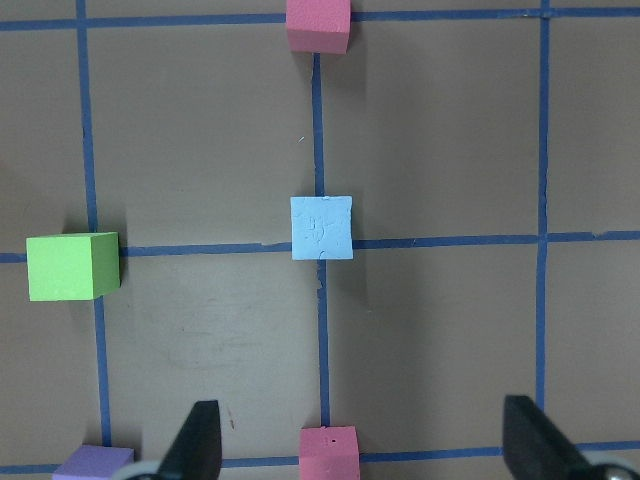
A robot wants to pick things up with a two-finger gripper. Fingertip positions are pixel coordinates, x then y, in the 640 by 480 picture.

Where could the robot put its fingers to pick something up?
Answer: [[282, 227], [359, 226]]

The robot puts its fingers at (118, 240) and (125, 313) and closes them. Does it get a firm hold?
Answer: No

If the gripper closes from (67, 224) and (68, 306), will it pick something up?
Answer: Yes

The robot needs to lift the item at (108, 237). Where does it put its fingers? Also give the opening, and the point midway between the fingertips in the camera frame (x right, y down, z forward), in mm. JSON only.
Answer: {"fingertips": [[70, 223], [80, 306]], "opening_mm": 83, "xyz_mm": [-245, 23, 459]}

